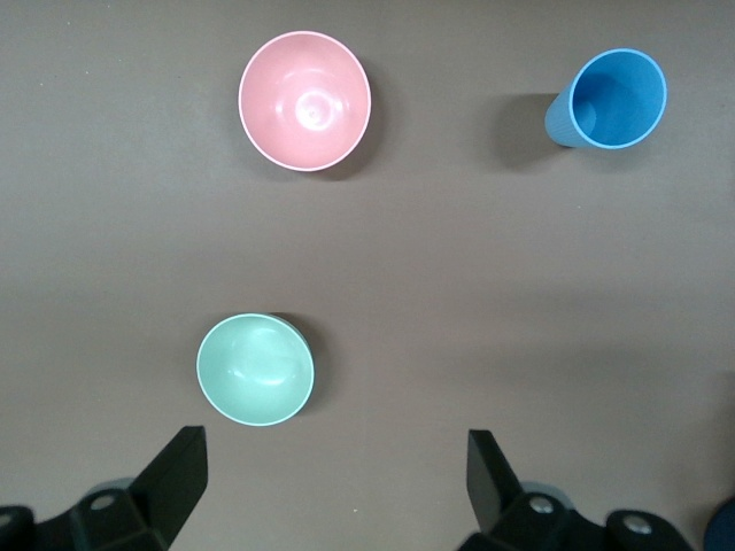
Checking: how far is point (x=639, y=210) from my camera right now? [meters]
~0.503 m.

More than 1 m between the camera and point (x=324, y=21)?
Nope.

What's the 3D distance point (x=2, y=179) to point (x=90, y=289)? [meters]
~0.165 m.

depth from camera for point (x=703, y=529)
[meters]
~0.568 m.

